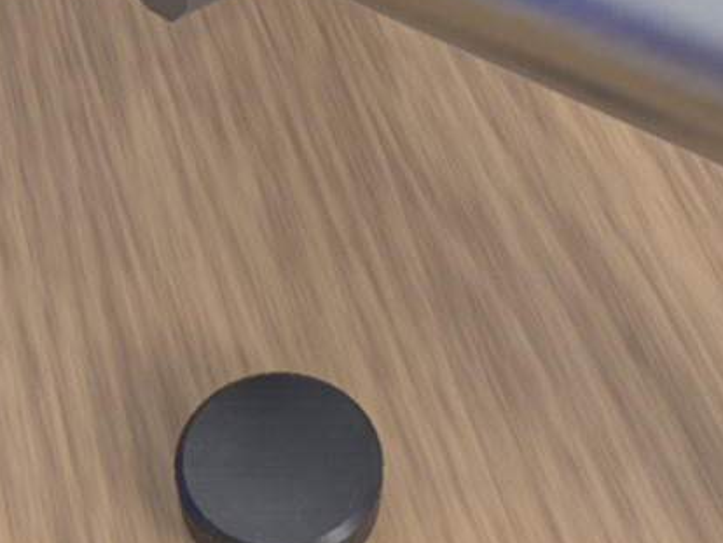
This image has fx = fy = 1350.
**Question:** Using depth, how far is the can near (280, 477) from the surface at (695, 419)?
**Answer:** About 7 inches

**Question:** From where the camera sits, does the can near (280, 477) lie nearer than the surface at (248, 323)? (yes/no)
**Answer:** Yes

**Question:** What is the true 3D distance from the surface at (605, 14) to the surface at (163, 353)?
**Answer:** About 12 inches

**Question:** For this image, is the camera closer to the surface at (219, 407) or not, when compared with the surface at (605, 14)? (yes/no)
**Answer:** No

**Question:** Judging from the image, how far is the surface at (219, 407) from the surface at (248, 323)?
**Answer:** About 3 inches

**Question:** Need to know if the surface at (238, 533) is further from the camera than the surface at (163, 353). (yes/no)
**Answer:** No

**Question:** From this vantage point, how far off is the surface at (695, 419)?
**Answer:** About 24 inches

